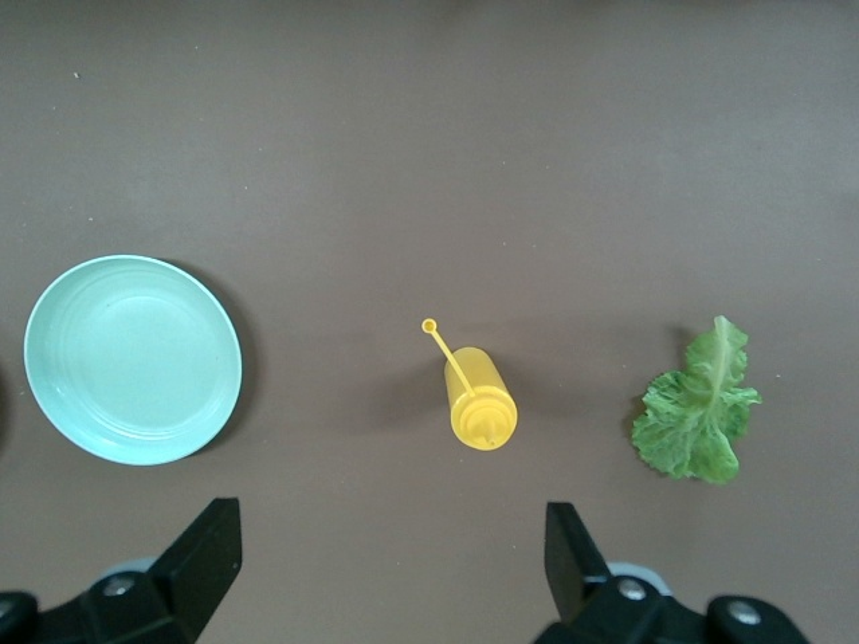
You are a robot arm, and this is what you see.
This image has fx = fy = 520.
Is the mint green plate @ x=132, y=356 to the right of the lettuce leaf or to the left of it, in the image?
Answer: Left
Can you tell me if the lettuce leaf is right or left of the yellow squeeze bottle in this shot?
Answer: Right
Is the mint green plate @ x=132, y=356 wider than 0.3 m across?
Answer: No
